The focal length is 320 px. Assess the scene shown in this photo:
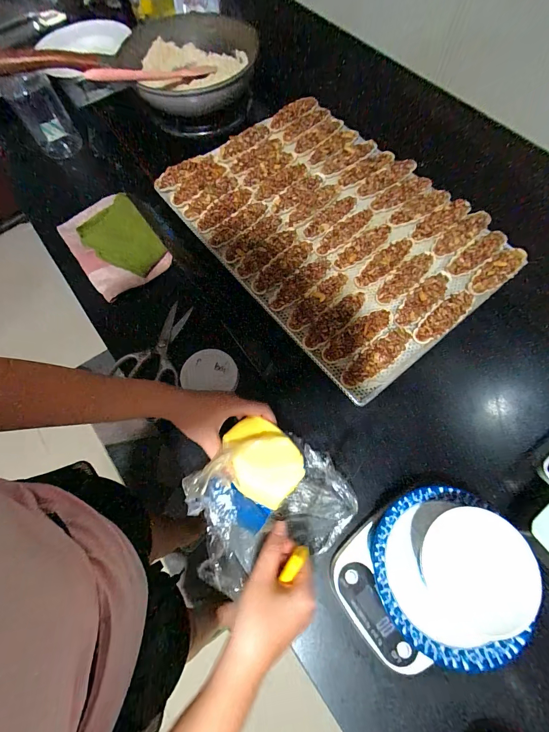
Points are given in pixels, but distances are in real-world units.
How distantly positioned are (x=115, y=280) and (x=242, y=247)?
0.951 feet

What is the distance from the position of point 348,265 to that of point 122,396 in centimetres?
33.3

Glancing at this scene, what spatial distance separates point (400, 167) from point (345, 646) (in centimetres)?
64.5

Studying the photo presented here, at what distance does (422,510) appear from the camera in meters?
0.394

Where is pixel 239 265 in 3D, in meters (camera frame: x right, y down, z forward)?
(-0.048, -0.136, 0.436)

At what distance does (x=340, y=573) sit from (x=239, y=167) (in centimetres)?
59.1

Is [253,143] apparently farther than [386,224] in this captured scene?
Yes

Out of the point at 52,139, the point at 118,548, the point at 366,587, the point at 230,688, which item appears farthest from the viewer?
the point at 52,139

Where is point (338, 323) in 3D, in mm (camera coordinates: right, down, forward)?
(78, -51, 390)

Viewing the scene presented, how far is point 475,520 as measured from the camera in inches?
13.62

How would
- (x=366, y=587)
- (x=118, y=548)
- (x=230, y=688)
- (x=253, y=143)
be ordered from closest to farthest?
(x=230, y=688) → (x=118, y=548) → (x=366, y=587) → (x=253, y=143)

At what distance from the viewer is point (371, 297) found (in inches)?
16.07

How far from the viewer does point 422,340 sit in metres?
0.389

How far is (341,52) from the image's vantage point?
0.527m

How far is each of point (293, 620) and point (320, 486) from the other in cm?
15.9

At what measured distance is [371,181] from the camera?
47.9cm

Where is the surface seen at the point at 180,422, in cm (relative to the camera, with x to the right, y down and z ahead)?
(-11.7, 7.1, 40.1)

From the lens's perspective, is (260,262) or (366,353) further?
(260,262)

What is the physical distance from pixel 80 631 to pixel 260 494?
0.686 ft

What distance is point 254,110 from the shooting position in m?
0.589

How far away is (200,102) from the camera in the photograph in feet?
1.828

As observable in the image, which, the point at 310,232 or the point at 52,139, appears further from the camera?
the point at 52,139

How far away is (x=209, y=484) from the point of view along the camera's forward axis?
38.4 cm
